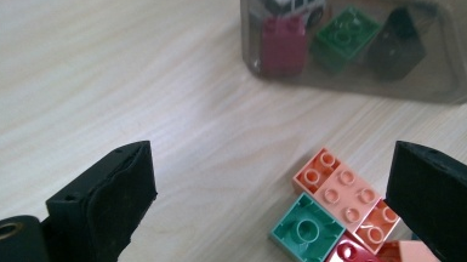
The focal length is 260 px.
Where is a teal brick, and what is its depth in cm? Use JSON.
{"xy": [307, 231], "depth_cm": 15.5}
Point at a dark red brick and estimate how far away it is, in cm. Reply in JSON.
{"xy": [284, 45], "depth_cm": 18.0}
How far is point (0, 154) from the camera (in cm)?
17.8
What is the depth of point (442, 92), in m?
0.212
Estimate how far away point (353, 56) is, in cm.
21.8
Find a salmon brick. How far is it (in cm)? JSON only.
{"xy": [346, 194], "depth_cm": 16.2}
